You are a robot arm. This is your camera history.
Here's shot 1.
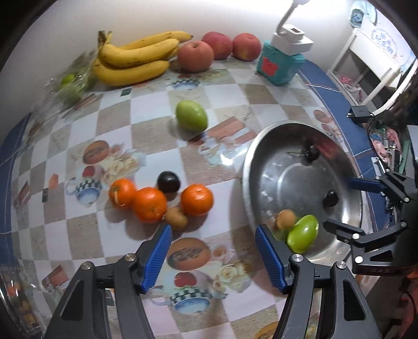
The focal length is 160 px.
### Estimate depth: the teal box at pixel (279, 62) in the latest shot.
23.4 cm

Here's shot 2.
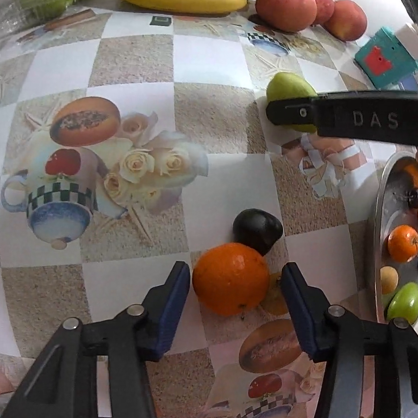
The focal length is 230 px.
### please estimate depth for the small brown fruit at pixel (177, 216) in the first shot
16.8 cm

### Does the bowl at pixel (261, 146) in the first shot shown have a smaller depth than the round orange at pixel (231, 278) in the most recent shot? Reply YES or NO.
NO

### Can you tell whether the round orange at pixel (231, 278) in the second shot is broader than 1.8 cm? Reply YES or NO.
YES

